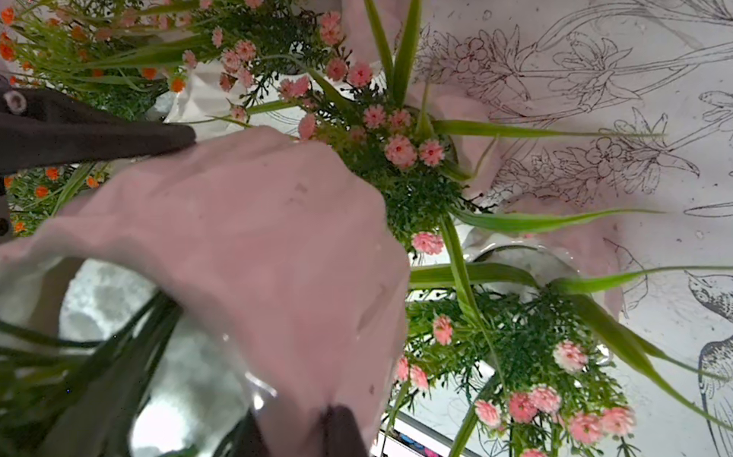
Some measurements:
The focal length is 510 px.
### Report the depth value at the point at (184, 260). (Unit: centimeters)
9.3 centimetres

### Report the depth value at the point at (309, 374). (Unit: centimeters)
9.3 centimetres

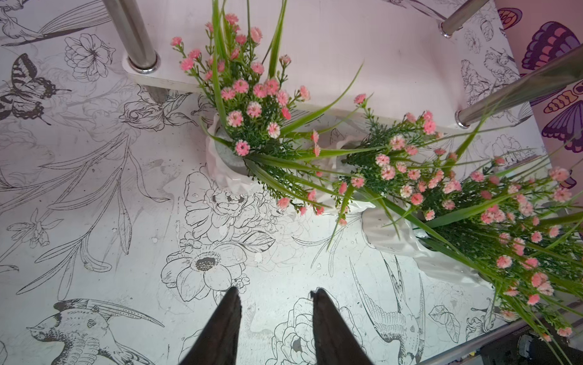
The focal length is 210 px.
### Report the depth value at the point at (326, 277). (Unit: centimeters)
30.5 centimetres

### Report the depth value at the point at (273, 260). (Unit: centimeters)
28.5 centimetres

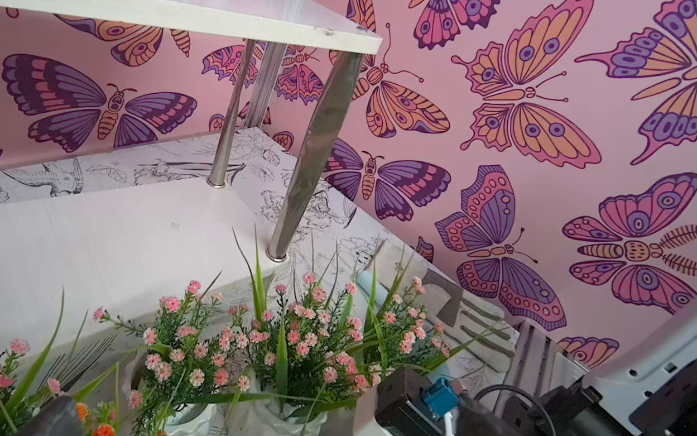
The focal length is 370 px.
### Report the depth value at the point at (188, 395). (Unit: centimeters)
26.9 centimetres

### Report the depth value at the point at (600, 348). (Unit: centimeters)
74.0 centimetres

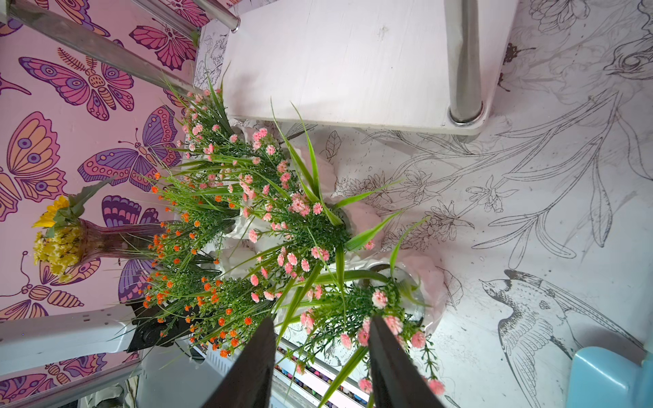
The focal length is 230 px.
### Report the depth value at the point at (428, 270). (Unit: centimeters)
24.1 centimetres

### Report the depth value at the point at (210, 101). (Unit: centimeters)
37.8 centimetres

